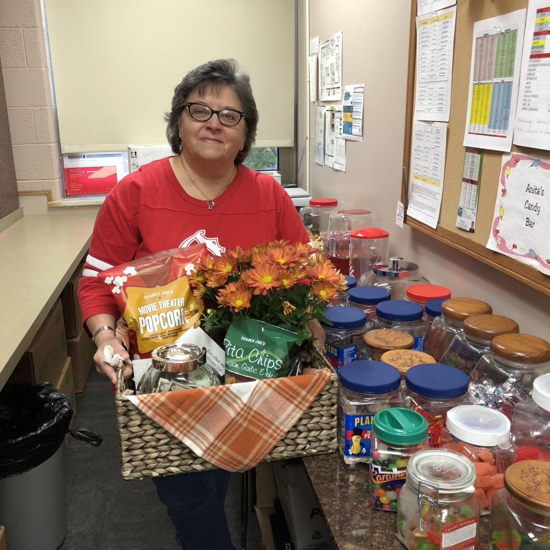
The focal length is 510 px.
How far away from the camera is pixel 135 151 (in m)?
3.23

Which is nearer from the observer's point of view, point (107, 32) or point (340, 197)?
point (340, 197)

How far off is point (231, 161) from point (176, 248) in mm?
349

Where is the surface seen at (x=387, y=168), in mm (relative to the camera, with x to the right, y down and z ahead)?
(436, -413, 1978)

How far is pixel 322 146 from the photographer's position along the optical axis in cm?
288

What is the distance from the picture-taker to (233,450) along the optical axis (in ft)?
3.06

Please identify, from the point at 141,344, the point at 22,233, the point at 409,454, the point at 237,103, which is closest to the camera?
the point at 409,454

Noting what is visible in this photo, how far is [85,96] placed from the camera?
3.30m

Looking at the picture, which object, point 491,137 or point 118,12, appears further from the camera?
point 118,12

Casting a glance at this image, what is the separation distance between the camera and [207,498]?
1260 mm

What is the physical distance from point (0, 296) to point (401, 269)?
153 centimetres

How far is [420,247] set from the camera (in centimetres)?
175

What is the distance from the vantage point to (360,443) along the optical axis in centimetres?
96

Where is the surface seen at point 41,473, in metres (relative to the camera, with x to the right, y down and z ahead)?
(-0.81, 0.69, 1.78)

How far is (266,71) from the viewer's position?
3.49 metres

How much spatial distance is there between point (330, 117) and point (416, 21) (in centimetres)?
108

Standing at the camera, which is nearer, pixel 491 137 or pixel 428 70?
pixel 491 137

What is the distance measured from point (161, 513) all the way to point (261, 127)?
2539mm

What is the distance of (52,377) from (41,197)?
1.44 meters

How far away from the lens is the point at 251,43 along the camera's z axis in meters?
3.44

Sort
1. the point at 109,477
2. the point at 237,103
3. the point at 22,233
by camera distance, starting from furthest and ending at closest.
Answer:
the point at 22,233
the point at 109,477
the point at 237,103

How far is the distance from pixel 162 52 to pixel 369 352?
112 inches

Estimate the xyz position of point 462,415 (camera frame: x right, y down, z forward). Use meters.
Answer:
(0.32, 0.24, 0.87)
